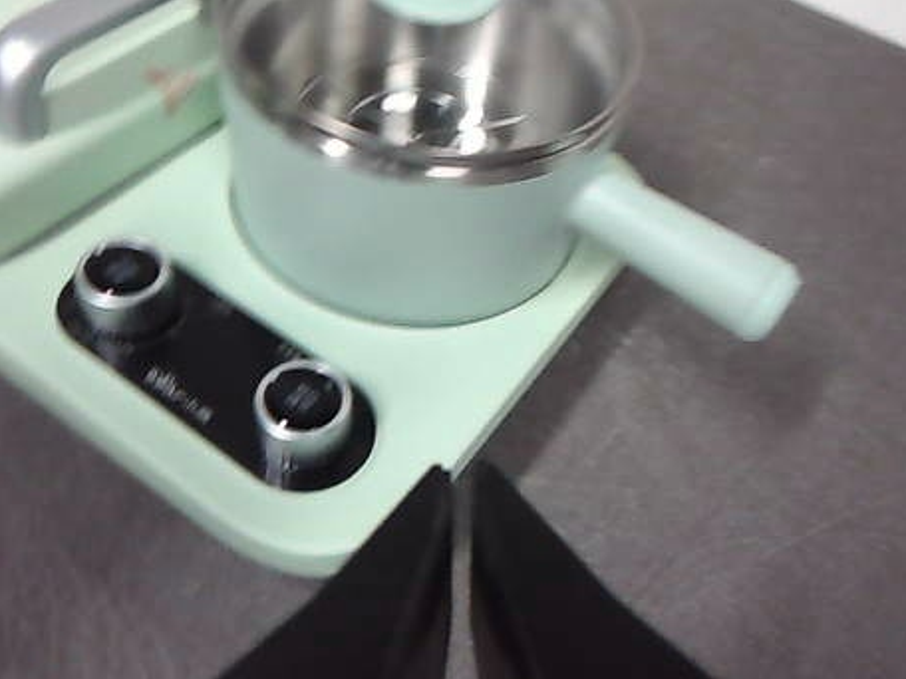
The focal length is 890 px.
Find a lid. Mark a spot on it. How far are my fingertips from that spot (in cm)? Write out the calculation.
Where the fingertips would meet: at (464, 493), depth ≈ 12.3 cm
Lid: at (491, 38), depth ≈ 37.9 cm
Ahead = object depth − fingertip depth = 37.9 − 12.3 = 25.6 cm
Right of the fingertips ≈ 1.4 cm
Down from the fingertips ≈ -13.2 cm
Distance = √(ahead² + right² + down²) = √(25.6² + 1.4² + (-13.2)²) = 28.8 cm
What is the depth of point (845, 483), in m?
0.401
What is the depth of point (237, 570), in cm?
33.7
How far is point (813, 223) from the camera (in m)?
0.511
